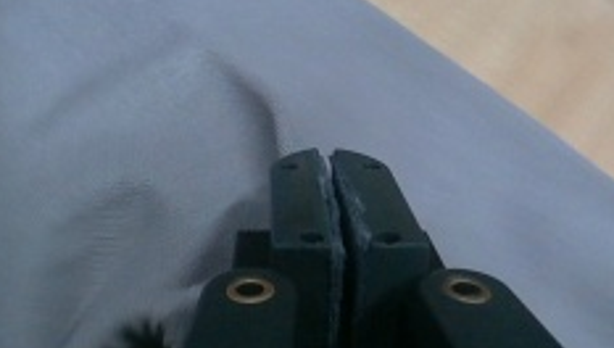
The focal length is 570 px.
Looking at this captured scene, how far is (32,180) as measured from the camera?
0.463 ft

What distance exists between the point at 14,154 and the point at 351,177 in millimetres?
97

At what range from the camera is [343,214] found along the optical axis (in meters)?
0.091

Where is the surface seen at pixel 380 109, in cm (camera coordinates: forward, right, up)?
(17.3, 2.2, 1.9)

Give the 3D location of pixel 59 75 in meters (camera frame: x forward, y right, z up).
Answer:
(0.162, -0.072, 0.029)

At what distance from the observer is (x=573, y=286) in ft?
0.500

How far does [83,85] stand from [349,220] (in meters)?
0.108

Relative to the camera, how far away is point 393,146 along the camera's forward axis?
0.168 meters

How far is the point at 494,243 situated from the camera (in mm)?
158

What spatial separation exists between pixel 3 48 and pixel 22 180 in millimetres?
48

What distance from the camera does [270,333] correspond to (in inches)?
2.55

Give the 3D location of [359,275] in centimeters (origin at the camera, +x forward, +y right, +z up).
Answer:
(7.7, 0.7, -1.4)

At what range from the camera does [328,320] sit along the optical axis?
0.081 m

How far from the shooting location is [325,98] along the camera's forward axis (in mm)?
172

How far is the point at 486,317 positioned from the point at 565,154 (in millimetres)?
120

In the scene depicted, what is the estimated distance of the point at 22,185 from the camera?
140mm
